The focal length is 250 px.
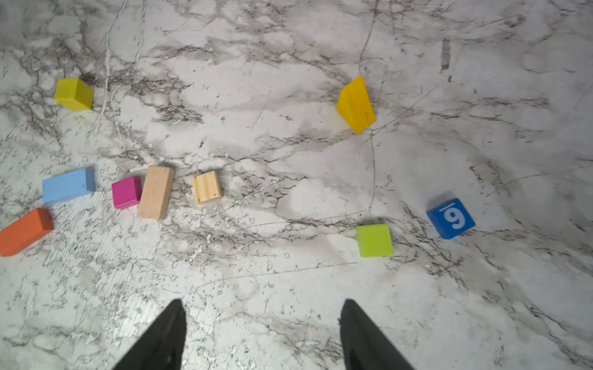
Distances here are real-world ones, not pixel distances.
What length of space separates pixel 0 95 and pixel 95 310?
343 millimetres

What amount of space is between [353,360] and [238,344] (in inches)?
8.87

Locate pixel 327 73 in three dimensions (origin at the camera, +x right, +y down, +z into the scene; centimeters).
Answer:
(3.7, -13.5, 32.7)

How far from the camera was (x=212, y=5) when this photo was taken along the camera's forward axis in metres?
0.346

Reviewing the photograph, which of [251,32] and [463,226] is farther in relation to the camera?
[251,32]

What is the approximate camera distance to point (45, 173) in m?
0.301

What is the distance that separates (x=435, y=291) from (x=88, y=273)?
389 mm

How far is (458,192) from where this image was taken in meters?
0.302

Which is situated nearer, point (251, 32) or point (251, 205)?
point (251, 205)

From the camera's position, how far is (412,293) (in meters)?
0.283

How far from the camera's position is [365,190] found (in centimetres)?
30.1

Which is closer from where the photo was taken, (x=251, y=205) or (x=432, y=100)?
(x=251, y=205)

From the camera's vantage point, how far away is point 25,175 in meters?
0.299

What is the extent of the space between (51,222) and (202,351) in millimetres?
245

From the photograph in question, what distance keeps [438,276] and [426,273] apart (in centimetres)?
1.1

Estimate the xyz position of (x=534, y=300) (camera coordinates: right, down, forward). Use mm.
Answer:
(226, 103, 284)

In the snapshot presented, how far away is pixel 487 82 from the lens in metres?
0.325

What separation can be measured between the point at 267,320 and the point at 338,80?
0.910 ft

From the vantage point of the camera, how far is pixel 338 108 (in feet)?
1.018

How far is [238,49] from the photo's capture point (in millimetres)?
333

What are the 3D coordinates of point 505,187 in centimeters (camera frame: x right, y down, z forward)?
(22.0, 0.1, 30.4)
